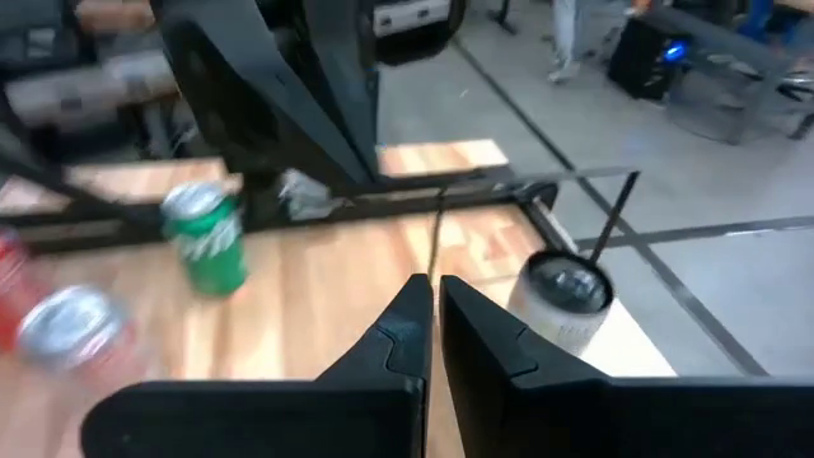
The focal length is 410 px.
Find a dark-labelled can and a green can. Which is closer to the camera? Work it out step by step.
Dark-labelled can: pixel (561, 299), depth ≈ 23.5 cm
Green can: pixel (205, 229), depth ≈ 39.8 cm
Depths: 23.5 < 39.8
Closer to the camera: dark-labelled can
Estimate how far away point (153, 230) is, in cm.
51.7
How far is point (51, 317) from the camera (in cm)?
32.9
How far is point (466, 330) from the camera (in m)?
0.077
